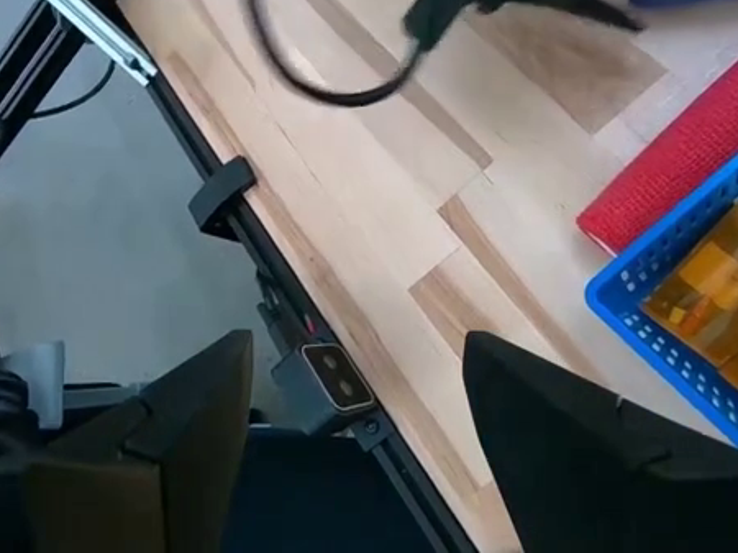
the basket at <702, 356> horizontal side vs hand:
Right.
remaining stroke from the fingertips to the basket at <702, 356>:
100mm.
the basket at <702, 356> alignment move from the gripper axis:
Right: 157mm, down: 60mm.
